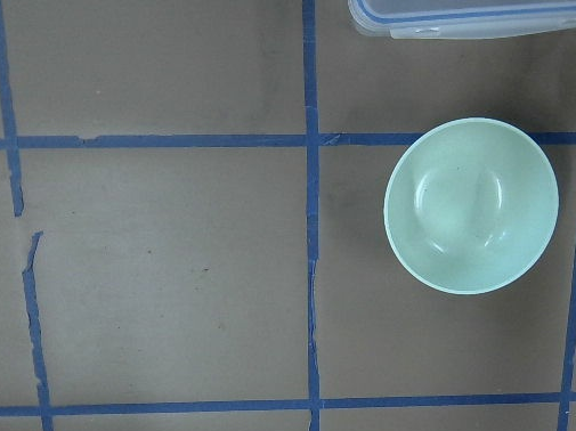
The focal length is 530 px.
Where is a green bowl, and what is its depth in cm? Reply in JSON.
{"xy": [471, 198], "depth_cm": 45.7}
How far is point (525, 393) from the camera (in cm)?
50.5
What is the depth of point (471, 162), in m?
0.447
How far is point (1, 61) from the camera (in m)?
0.422
